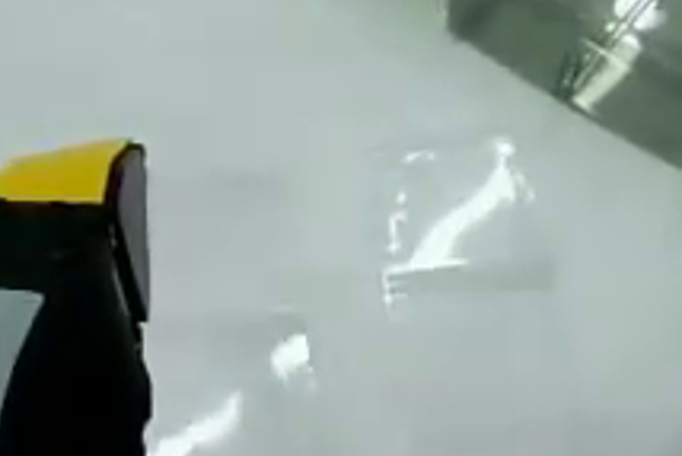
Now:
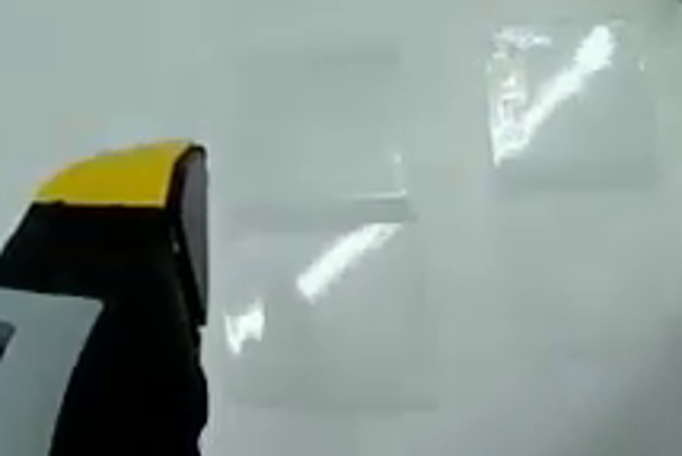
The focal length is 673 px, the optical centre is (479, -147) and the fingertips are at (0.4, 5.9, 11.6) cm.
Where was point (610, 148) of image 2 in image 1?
[500, 258]
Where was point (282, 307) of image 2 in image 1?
[195, 430]
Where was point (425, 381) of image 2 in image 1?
out of view
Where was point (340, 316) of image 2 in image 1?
[250, 426]
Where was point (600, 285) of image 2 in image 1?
[497, 391]
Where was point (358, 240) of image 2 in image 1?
[262, 355]
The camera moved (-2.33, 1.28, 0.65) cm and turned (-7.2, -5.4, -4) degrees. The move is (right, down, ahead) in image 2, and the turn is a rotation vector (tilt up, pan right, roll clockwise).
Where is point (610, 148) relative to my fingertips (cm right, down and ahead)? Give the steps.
In image 1: (500, 258)
Lens distortion: too large to triangulate
Depth by eye ≈ 18.4 cm
Right of the camera ≈ 3.9 cm
Down from the camera ≈ 8.8 cm
Offset = (right, down, depth) − fingertips = (3.9, 8.8, 18.4) − (0.4, 5.9, 11.6) = (3.5, 2.9, 6.8) cm
If I closed now, would that point be between the fingertips? no
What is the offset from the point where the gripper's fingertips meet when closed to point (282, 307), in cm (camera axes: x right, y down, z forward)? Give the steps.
In image 1: (195, 430)
Lens distortion: too large to triangulate
Depth by eye ≈ 13.7 cm
Right of the camera ≈ -5.0 cm
Down from the camera ≈ 11.6 cm
Offset = (right, down, depth) − fingertips = (-5.0, 11.6, 13.7) − (0.4, 5.9, 11.6) = (-5.4, 5.7, 2.1) cm
If I closed now, would that point be between the fingertips? no
